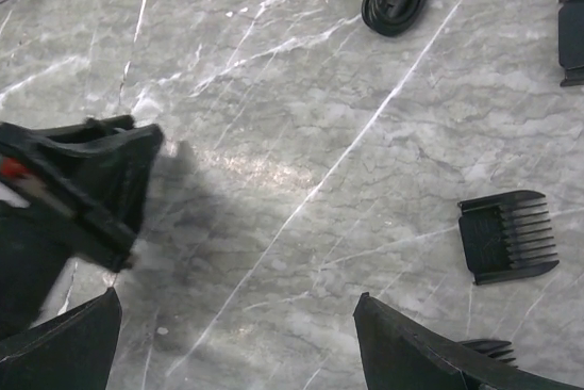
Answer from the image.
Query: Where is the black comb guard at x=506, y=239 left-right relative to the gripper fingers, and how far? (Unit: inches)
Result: That's 5.8 in to the right.
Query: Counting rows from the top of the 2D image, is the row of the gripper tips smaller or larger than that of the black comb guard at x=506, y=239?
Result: The row number is larger for the gripper tips.
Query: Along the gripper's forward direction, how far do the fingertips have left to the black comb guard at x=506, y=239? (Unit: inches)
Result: The black comb guard at x=506, y=239: 3.0 in.
